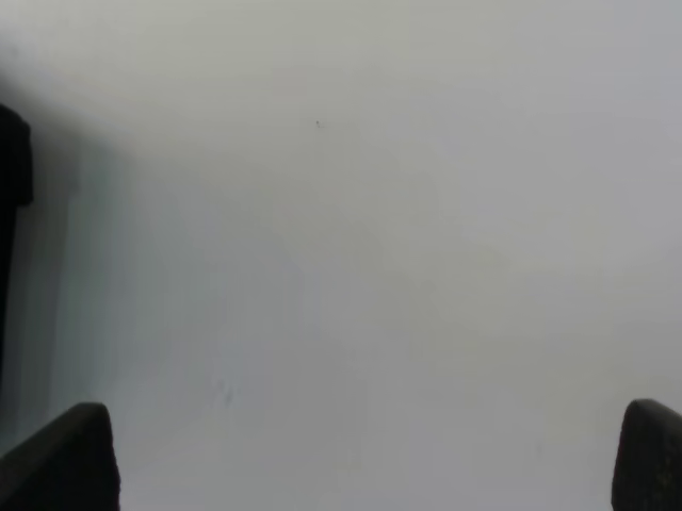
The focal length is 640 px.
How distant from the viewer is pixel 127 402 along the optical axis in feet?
0.810

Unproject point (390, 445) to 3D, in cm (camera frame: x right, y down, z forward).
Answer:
(1.9, 6.9, 24.1)

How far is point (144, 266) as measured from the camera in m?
0.239

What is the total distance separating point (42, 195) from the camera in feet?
0.785

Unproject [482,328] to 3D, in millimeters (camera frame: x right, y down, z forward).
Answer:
(52, 25, 233)

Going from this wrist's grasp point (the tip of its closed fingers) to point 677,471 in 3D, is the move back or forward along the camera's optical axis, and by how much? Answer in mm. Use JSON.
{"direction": "back", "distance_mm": 21}

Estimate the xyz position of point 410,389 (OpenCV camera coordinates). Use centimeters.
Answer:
(2.7, 4.8, 23.8)

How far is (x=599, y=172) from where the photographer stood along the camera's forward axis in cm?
22.3

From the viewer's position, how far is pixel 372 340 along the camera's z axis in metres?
0.237

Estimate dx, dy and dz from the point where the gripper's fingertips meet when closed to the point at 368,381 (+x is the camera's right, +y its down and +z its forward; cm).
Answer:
(0.6, 1.5, 11.9)

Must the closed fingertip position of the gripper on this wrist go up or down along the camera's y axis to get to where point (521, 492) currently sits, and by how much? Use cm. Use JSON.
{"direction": "down", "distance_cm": 5.5}

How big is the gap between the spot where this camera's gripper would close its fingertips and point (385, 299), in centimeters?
11.6

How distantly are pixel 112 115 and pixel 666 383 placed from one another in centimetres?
22.0

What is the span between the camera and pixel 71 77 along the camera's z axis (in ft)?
0.764

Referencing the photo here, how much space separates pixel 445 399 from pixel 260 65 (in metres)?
0.138

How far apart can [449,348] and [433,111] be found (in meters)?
0.085

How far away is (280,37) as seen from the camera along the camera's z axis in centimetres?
22.5

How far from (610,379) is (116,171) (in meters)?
0.193

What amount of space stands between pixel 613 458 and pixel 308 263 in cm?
13.1

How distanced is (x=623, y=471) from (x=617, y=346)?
124 millimetres

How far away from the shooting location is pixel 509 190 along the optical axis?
8.88 inches

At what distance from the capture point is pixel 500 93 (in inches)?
8.72
